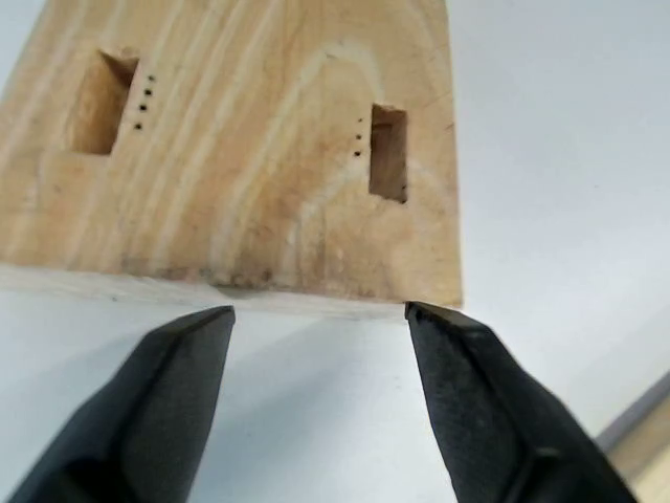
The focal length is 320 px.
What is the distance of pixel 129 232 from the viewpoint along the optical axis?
87mm

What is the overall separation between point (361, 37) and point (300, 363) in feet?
0.39

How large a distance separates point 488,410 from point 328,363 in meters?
0.07

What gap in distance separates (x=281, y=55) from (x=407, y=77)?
0.04 m

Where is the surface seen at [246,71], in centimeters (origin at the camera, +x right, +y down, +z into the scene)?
(-2.8, -6.4, 10.2)

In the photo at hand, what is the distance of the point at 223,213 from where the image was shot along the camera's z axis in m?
0.09

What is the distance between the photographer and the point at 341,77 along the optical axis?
0.11 metres

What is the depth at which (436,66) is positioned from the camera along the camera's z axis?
119mm

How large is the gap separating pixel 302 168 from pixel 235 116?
0.03 m

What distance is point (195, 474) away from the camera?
0.248 ft

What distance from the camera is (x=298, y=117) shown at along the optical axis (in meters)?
0.10

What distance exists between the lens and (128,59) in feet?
0.32

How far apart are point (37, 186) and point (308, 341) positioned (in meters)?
0.09

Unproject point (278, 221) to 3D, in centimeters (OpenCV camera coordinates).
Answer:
(-1.6, -1.5, 9.4)

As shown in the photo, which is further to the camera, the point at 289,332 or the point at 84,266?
the point at 289,332

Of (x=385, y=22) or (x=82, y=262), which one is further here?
(x=385, y=22)

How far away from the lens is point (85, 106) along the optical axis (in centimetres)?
9.5

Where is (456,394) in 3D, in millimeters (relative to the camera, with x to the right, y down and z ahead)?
(27, 27, 70)

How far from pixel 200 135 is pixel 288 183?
0.03 m

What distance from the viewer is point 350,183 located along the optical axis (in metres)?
0.10
